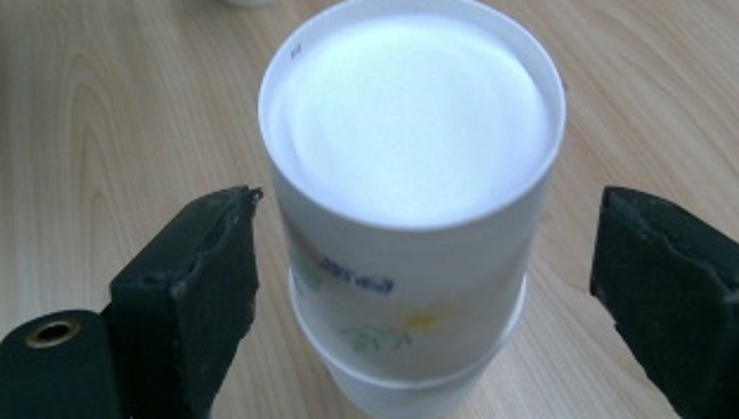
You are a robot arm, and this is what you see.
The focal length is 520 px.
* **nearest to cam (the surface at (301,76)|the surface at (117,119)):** The surface at (301,76)
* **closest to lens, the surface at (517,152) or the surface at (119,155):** The surface at (517,152)
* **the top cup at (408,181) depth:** 92 mm
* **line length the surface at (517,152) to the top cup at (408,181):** 21 mm
